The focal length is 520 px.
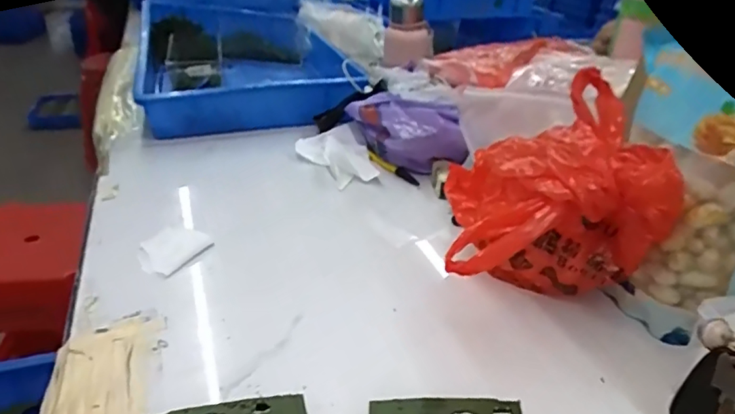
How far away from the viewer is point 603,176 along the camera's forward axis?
36.8 cm

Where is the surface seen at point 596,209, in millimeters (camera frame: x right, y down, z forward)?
(167, 2, 380)

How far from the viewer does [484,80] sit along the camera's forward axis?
0.705m

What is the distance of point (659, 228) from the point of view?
391mm

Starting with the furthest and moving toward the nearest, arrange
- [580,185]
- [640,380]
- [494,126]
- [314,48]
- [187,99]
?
[314,48] > [187,99] > [494,126] > [640,380] > [580,185]

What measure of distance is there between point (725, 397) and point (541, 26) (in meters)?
1.323

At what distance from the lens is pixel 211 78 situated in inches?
36.62

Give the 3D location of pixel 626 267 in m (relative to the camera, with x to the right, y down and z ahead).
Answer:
(0.207, 0.048, 0.417)

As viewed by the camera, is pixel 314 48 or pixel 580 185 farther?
pixel 314 48

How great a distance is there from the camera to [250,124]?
2.749 ft

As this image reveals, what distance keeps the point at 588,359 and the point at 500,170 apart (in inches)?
6.80

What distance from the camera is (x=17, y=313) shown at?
0.883 meters

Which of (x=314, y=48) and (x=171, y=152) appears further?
(x=314, y=48)

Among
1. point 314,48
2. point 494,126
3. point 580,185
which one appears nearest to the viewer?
point 580,185

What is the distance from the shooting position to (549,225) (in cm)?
38.8

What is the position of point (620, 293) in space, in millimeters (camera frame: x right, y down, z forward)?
(231, 79, 477)

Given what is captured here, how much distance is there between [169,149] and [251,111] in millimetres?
137

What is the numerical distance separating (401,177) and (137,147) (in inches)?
14.82

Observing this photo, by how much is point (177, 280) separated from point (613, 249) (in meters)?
0.391

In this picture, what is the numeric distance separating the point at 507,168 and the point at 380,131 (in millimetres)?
279

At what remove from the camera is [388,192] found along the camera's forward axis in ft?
2.214

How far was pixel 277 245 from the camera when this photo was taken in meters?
0.596

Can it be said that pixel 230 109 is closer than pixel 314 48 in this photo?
Yes
